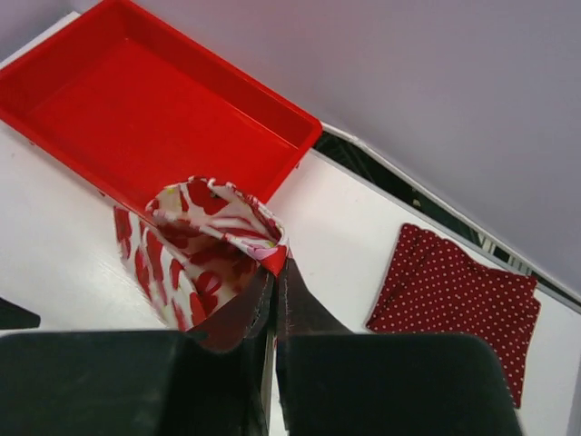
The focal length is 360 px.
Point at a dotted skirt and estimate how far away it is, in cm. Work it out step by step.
Location: (453, 295)
Opposite edges: (385, 278), (529, 344)
Apparent size = √((529 − 385)² + (344 − 278)²) = 158 px
Real size ≈ 24.5 cm
Depth = focal length × real size ÷ apparent size = 360 × 24.5 ÷ 158 = 55.8 cm
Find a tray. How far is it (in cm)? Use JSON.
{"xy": [136, 118], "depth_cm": 61.4}
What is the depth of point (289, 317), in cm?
8.6
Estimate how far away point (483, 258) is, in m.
0.628
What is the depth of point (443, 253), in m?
0.583
